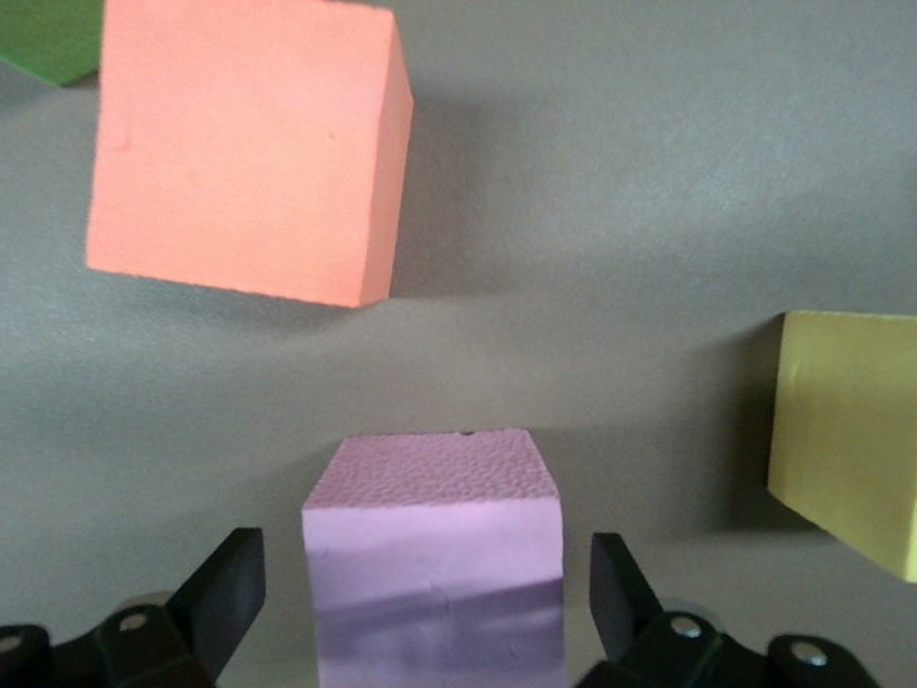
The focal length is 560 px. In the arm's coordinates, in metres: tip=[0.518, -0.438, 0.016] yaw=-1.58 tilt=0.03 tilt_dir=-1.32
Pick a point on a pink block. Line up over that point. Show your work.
Pink block: at (434, 553)
Going straight down, the gripper lands at: (428, 560)
Gap right in the picture ≈ 0.004 m
Gap up in the picture ≈ 0.018 m
Picture right, in the arm's axes = (cos(yaw), sin(yaw)) = (cos(-1.58), sin(-1.58)) = (-0.009, -1.000)
Picture up, in the arm's axes = (-sin(yaw), cos(yaw)) = (1.000, -0.009)
Move = gap right · picture right + gap up · picture up = 0.004 · (-0.009, -1.000) + 0.018 · (1.000, -0.009) = (0.018, -0.004) m
Target = tip + move = (0.518, -0.438) + (0.018, -0.004) = (0.536, -0.442) m
Length of the move = √(0.018² + (-0.004)²) = 0.018 m
Already lined up (within 0.02 m)? 0.018 < 0.02, so yes
